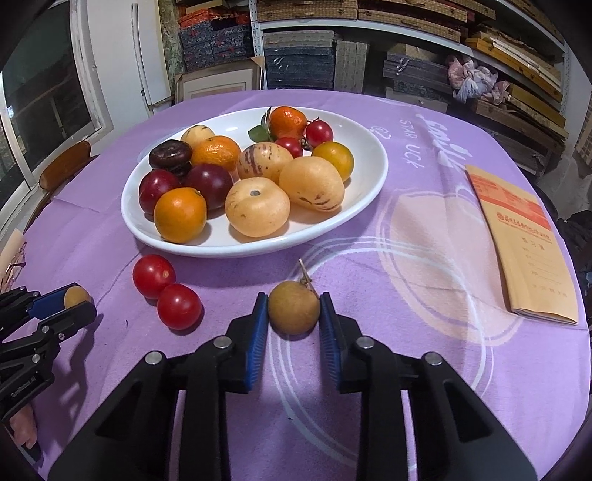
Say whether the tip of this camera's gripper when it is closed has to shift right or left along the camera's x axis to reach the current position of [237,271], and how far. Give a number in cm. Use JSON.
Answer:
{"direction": "left", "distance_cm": 3.9}

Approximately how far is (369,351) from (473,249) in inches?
6.01

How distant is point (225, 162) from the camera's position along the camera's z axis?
184 mm

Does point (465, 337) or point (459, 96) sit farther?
point (459, 96)

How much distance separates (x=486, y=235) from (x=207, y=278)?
244 millimetres

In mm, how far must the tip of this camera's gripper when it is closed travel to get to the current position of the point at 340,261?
45

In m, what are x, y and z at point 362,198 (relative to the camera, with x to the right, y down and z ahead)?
(0.045, -0.029, 0.139)

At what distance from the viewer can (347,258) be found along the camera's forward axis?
0.501 ft

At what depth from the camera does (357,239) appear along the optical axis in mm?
163

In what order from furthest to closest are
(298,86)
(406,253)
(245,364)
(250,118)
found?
(298,86), (250,118), (406,253), (245,364)

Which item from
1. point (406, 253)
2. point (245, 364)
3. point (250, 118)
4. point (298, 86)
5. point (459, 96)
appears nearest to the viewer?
point (245, 364)

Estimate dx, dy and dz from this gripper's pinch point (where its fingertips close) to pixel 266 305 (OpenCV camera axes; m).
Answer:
(-0.015, -0.005, -0.017)

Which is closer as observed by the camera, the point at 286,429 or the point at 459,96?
the point at 286,429

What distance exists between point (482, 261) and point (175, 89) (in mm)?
1719

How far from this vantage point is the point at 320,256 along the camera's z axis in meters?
0.154

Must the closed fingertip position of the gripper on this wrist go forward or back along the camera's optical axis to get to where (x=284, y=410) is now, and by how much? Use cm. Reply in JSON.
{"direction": "back", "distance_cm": 3.5}

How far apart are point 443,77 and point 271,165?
1.252 metres

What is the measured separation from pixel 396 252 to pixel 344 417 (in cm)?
11.5

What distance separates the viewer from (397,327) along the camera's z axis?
0.388 ft

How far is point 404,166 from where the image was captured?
0.230 m

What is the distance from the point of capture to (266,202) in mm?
138

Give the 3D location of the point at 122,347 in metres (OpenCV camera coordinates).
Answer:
(-0.118, 0.072, 0.112)

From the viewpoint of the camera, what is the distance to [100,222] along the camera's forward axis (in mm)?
201

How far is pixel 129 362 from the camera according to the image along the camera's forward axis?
106 millimetres

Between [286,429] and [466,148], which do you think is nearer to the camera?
[286,429]

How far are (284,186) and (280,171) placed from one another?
0.019m

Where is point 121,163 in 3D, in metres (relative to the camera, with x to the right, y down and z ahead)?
(-0.316, -0.149, 0.311)
